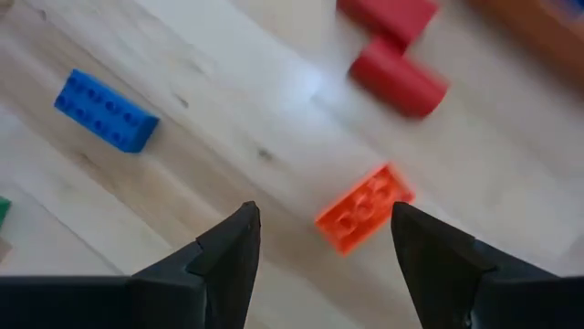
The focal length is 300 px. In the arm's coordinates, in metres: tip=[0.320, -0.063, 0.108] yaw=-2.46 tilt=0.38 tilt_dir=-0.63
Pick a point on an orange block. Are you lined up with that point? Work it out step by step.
Orange block: at (358, 215)
Where the gripper would land: (326, 193)
Offset right in the picture: about 0.021 m
Offset up in the picture: about -0.013 m
Picture right, in the arm's axes = (cos(yaw), sin(yaw)) = (cos(-2.46), sin(-2.46)) = (-0.777, -0.630)
Picture up, in the arm's axes = (-sin(yaw), cos(yaw)) = (0.630, -0.777)
Move = offset right * picture right + offset up * picture up = 0.021 * (-0.777, -0.630) + (-0.013) * (0.630, -0.777) = (-0.025, -0.003) m
Goal = tip + move = (0.320, -0.063) + (-0.025, -0.003) = (0.295, -0.066) m
Length of the move = sqrt((-0.025)^2 + (-0.003)^2) = 0.025 m
Lined up (within 0.02 m)? 0.025 >= 0.02, so no
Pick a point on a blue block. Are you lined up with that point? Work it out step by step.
Blue block: at (89, 101)
Where the gripper would land: (326, 193)
Offset right in the picture: about -0.169 m
Offset up in the picture: about 0.066 m
Picture right, in the arm's axes = (cos(yaw), sin(yaw)) = (cos(-2.46), sin(-2.46)) = (-0.777, -0.630)
Picture up, in the arm's axes = (-sin(yaw), cos(yaw)) = (0.630, -0.777)
Move = offset right * picture right + offset up * picture up = -0.169 * (-0.777, -0.630) + 0.066 * (0.630, -0.777) = (0.173, 0.055) m
Goal = tip + move = (0.320, -0.063) + (0.173, 0.055) = (0.493, -0.008) m
Length of the move = sqrt(0.173^2 + 0.055^2) = 0.182 m
Lined up (within 0.02 m)? 0.182 >= 0.02, so no
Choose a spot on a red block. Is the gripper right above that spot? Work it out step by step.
Red block: at (400, 82)
Where the gripper would land: (326, 193)
Offset right in the picture: about 0.048 m
Offset up in the picture: about 0.073 m
Picture right, in the arm's axes = (cos(yaw), sin(yaw)) = (cos(-2.46), sin(-2.46)) = (-0.777, -0.630)
Picture up, in the arm's axes = (-sin(yaw), cos(yaw)) = (0.630, -0.777)
Move = offset right * picture right + offset up * picture up = 0.048 * (-0.777, -0.630) + 0.073 * (0.630, -0.777) = (0.009, -0.087) m
Goal = tip + move = (0.320, -0.063) + (0.009, -0.087) = (0.329, -0.150) m
Length of the move = sqrt(0.009^2 + (-0.087)^2) = 0.087 m
Lined up (within 0.02 m)? 0.087 >= 0.02, so no
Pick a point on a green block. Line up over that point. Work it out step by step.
Green block: at (5, 202)
Where the gripper would land: (326, 193)
Offset right in the picture: about -0.256 m
Offset up in the picture: about -0.008 m
Picture right, in the arm's axes = (cos(yaw), sin(yaw)) = (cos(-2.46), sin(-2.46)) = (-0.777, -0.630)
Picture up, in the arm's axes = (-sin(yaw), cos(yaw)) = (0.630, -0.777)
Move = offset right * picture right + offset up * picture up = -0.256 * (-0.777, -0.630) + (-0.008) * (0.630, -0.777) = (0.194, 0.167) m
Goal = tip + move = (0.320, -0.063) + (0.194, 0.167) = (0.514, 0.104) m
Length of the move = sqrt(0.194^2 + 0.167^2) = 0.256 m
Already lined up (within 0.02 m)? 0.256 >= 0.02, so no
